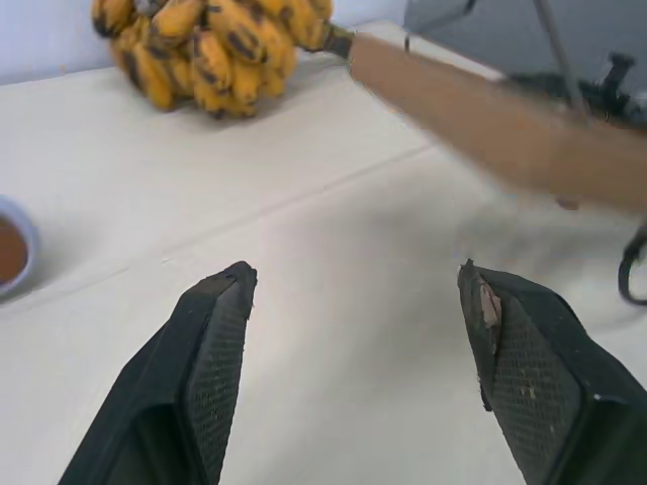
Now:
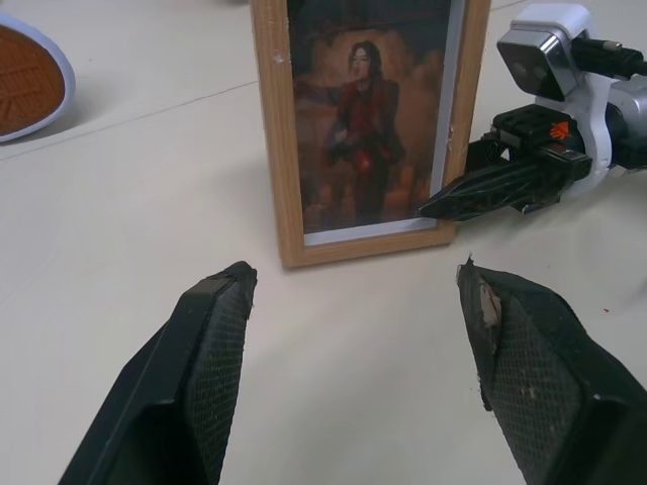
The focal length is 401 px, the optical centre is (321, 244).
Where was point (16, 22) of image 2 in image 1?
out of view
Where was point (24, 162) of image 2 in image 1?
out of view
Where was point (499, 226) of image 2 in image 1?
hidden
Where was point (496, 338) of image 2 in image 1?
on the gripper
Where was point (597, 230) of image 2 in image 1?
hidden
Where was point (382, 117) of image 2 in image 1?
moved
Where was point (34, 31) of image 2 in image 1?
out of view
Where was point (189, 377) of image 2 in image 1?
on the gripper
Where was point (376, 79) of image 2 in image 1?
moved
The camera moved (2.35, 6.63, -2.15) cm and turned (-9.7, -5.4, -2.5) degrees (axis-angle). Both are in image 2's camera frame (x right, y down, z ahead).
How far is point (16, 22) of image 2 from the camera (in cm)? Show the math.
In image 1: out of view, so can't triangulate
Estimated depth ≈ 28.4 cm
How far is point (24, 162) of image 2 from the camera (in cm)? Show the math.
In image 1: out of view, so can't triangulate
Estimated depth ≈ 31.5 cm
